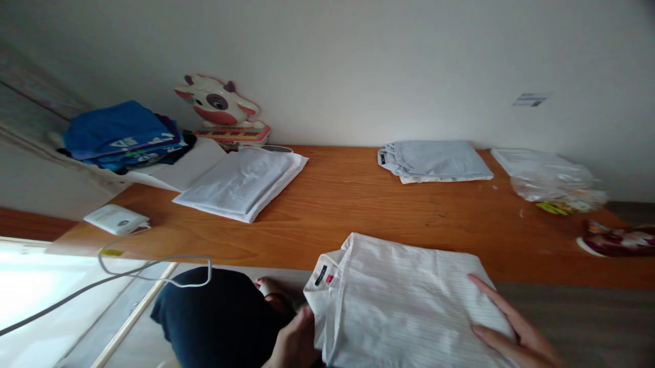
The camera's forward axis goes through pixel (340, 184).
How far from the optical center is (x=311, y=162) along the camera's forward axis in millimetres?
628

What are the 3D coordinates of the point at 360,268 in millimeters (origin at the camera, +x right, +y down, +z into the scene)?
(42, 229, 326)

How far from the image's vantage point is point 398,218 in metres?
0.448

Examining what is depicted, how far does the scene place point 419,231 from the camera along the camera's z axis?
425 millimetres

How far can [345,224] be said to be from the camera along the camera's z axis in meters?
0.434

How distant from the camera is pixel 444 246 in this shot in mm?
405

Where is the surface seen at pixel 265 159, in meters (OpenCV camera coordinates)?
(-0.264, -0.120, 0.565)

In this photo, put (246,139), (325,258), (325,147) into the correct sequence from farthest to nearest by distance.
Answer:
(325,147)
(246,139)
(325,258)

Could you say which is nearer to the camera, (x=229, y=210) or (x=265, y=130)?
(x=229, y=210)

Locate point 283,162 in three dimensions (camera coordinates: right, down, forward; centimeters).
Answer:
(-20.2, -10.5, 56.7)

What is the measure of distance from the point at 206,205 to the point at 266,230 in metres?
0.206

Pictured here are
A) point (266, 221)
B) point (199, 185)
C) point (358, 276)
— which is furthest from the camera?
point (199, 185)

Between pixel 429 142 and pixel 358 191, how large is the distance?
40.5cm

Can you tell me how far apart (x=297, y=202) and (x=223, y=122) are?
1.600ft

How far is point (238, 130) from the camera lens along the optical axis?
1.986ft

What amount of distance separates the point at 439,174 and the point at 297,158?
492 mm

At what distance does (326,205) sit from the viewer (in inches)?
18.95

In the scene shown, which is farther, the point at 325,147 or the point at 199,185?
the point at 325,147

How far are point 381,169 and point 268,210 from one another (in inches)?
16.75

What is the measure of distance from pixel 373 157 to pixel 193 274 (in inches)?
28.46

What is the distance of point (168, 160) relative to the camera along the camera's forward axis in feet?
1.453

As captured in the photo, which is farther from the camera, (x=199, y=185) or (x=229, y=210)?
(x=199, y=185)

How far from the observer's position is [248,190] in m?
0.498
